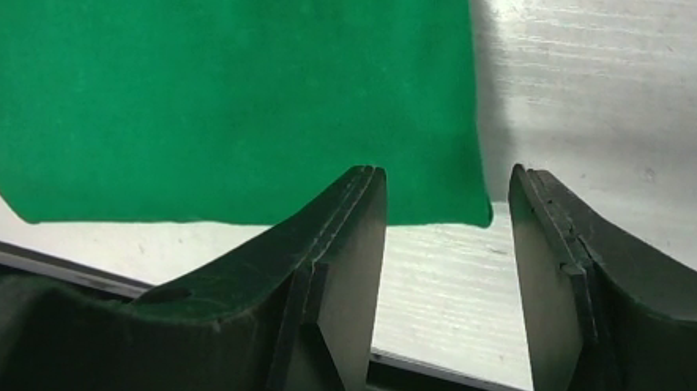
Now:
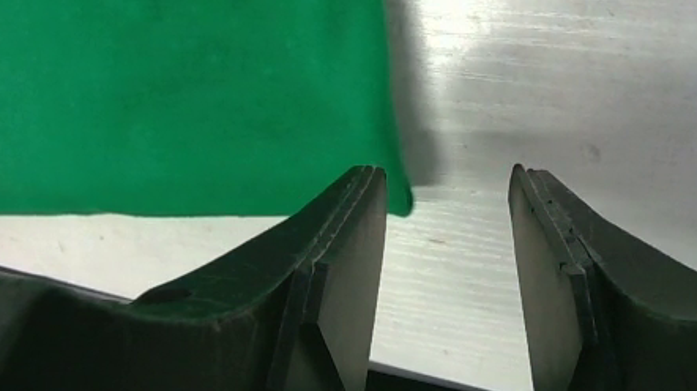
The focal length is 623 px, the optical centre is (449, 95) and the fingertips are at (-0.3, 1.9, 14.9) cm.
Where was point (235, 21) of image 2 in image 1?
[335, 48]
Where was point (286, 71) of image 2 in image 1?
[380, 94]
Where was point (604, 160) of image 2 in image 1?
[659, 181]
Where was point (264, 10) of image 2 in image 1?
[357, 38]
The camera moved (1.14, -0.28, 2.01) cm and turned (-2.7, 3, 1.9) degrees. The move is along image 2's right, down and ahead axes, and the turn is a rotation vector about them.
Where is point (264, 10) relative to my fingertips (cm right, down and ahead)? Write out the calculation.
Same point in image 1: (357, 38)
Lens distortion: small
With the camera's turn undone = (357, 38) rotated by (2.7, -3, -1.9) degrees = (320, 11)
Disparity in x = 320 - 264 = 56 px
Pixels from centre = 320 - 449 = -129 px
Depth = (focal length * move right - pixels from centre * move ahead) / disparity = (623 * 1.14 - (-129) * 2.01) / 56 = (710.22 - (-259.29)) / 56 = 969.51 / 56 = 17.3 cm
Right of the camera = (x - centre x) * depth / focal length = (264 - 449) * 17.3 / 623 = -5.1 cm
Down from the camera = (y - centre y) * depth / focal length = (10 - 95) * 17.3 / 623 = -2.4 cm
Offset = (right, down, depth) - fingertips = (-5.1, -2.4, 17.3) - (-0.3, 1.9, 14.9) = (-4.8, -4.3, 2.4) cm
Would the fingertips close on that exact spot? no
